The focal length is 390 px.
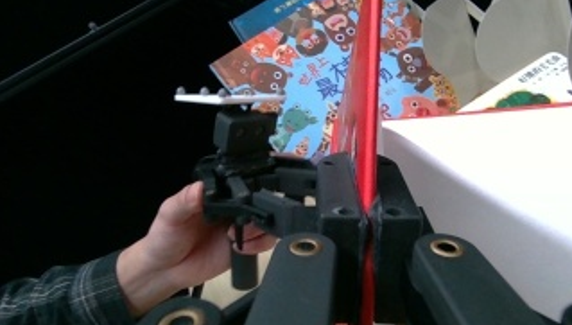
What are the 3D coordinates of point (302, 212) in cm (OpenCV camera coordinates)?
(0.9, 2.8, 21.9)

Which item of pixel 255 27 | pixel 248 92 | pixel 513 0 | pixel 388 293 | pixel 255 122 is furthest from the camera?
pixel 255 27

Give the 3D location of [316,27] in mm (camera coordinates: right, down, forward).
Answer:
(40, -176, 504)

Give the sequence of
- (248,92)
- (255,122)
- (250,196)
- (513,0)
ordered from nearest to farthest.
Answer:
(250,196) → (255,122) → (513,0) → (248,92)

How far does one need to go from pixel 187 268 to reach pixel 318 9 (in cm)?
35.9

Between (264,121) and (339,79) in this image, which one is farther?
(339,79)

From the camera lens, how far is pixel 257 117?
0.319 metres

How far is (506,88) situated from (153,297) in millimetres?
386

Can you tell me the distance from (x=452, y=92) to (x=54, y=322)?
499 mm

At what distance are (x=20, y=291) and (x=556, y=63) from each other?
0.560 meters

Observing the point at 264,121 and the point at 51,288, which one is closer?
the point at 264,121

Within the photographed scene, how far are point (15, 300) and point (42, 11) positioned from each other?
62.7cm

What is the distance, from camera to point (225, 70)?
483 millimetres

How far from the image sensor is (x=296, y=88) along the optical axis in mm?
479

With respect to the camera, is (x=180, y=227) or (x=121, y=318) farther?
(x=121, y=318)

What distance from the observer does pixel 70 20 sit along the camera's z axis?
0.803 metres

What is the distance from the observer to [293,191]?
0.309 m

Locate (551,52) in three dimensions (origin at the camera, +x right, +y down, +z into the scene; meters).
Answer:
(0.264, -0.109, 0.365)

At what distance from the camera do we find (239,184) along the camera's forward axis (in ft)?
0.898

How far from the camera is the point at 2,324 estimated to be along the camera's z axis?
14.56 inches

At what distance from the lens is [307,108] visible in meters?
0.461

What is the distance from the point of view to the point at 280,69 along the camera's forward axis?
487mm

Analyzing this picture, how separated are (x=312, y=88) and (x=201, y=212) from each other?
22.6cm
